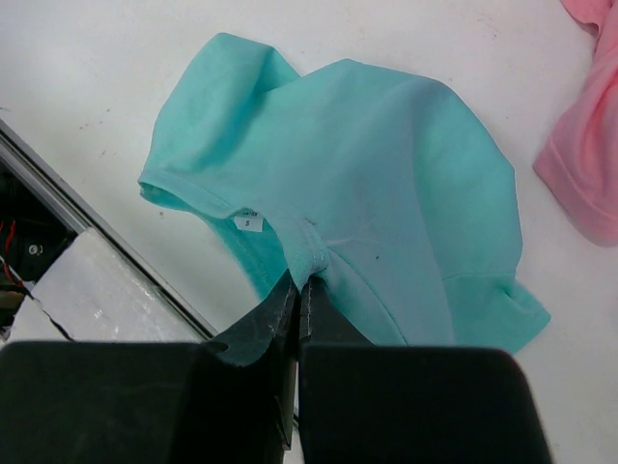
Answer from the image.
* **depth to the point at [73, 198]:** 40.2 centimetres
* **the point at [480, 361] depth (from camera):** 3.3 centimetres
* **the point at [287, 108] range from camera:** 31.7 centimetres
* **which farther the point at [70, 139] or the point at [252, 73]:** the point at [70, 139]
